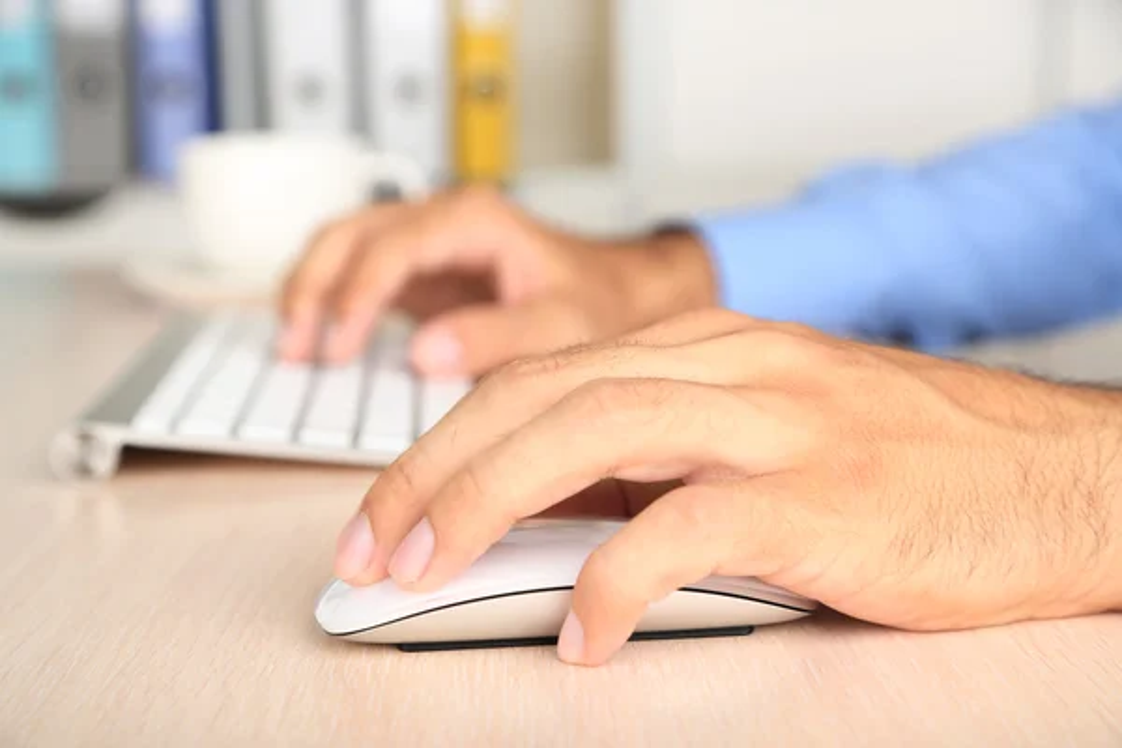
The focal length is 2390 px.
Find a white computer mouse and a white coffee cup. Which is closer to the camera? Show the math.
White computer mouse: pixel (537, 599), depth ≈ 53.8 cm
White coffee cup: pixel (279, 195), depth ≈ 101.8 cm
Depths: 53.8 < 101.8
Closer to the camera: white computer mouse
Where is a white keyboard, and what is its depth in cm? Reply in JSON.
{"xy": [258, 401], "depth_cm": 72.6}
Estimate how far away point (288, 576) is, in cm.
59.4
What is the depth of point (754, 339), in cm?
56.4
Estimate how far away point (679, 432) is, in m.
0.54
